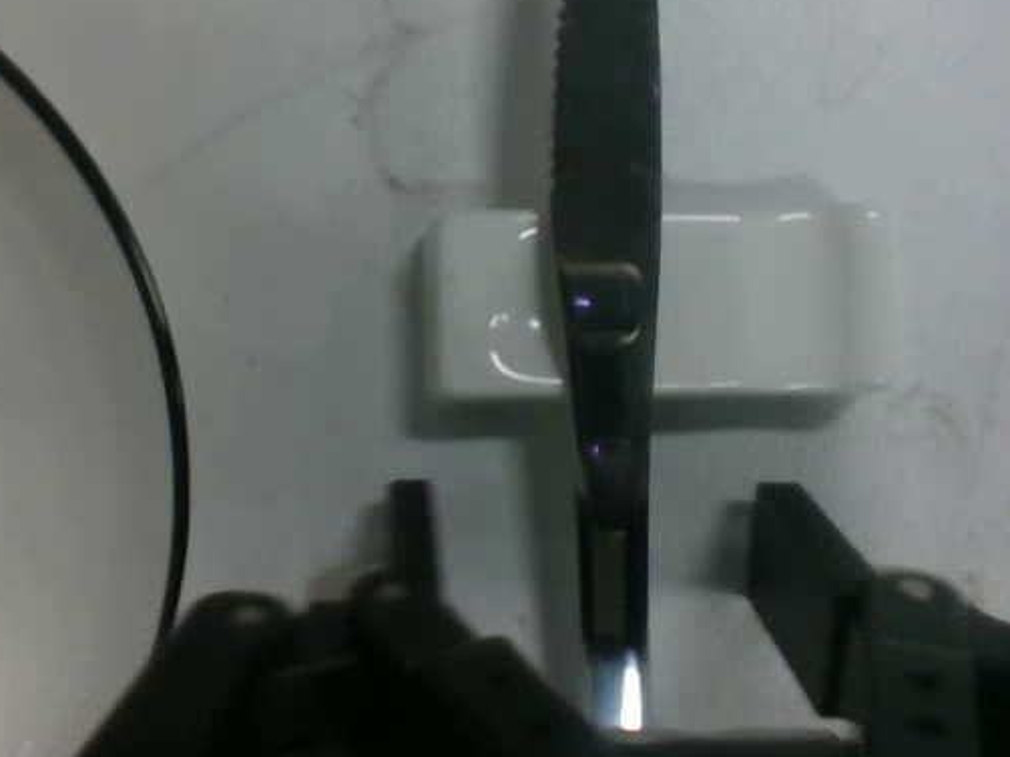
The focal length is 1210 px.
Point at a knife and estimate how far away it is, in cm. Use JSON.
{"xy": [605, 187], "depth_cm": 17.5}
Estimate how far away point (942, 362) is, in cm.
19.6
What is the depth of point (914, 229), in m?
0.198
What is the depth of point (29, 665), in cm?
18.9
